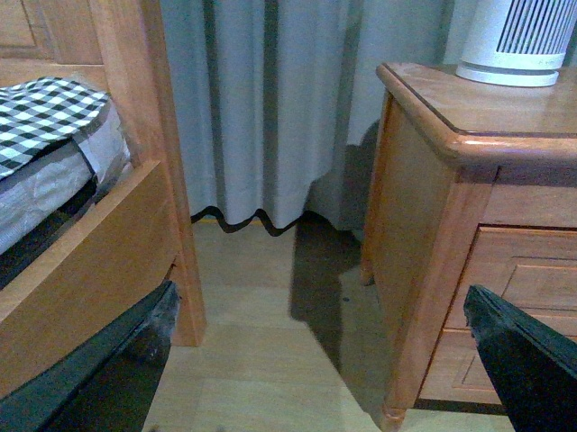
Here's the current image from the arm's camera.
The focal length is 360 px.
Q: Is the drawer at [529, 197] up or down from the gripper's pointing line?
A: down
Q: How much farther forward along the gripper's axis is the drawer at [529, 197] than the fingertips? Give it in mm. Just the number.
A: 224
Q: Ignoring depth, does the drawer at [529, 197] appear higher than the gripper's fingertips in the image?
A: yes
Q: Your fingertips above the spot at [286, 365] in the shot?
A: yes
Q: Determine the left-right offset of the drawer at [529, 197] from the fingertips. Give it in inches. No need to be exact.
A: right 9
